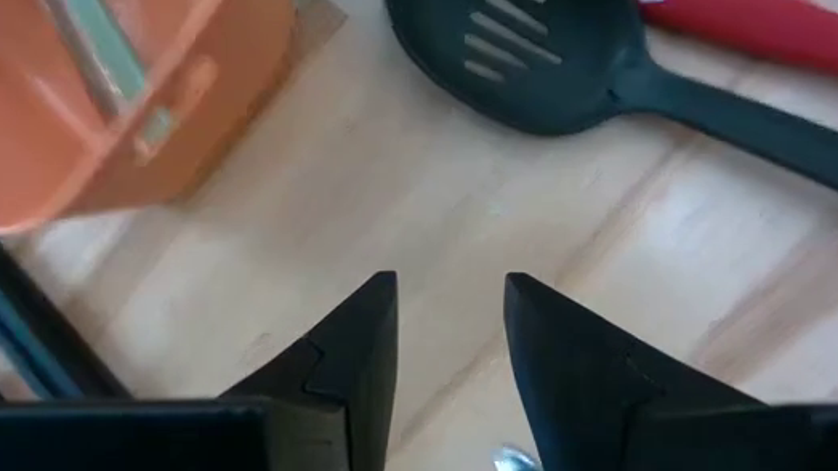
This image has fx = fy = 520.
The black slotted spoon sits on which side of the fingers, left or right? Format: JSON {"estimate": "right"}
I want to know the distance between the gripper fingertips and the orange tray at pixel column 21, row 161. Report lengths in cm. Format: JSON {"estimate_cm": 20.4}
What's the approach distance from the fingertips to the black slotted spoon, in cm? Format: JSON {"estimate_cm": 12.2}
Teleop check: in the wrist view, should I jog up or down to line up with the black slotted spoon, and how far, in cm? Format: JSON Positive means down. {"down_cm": -5.3}
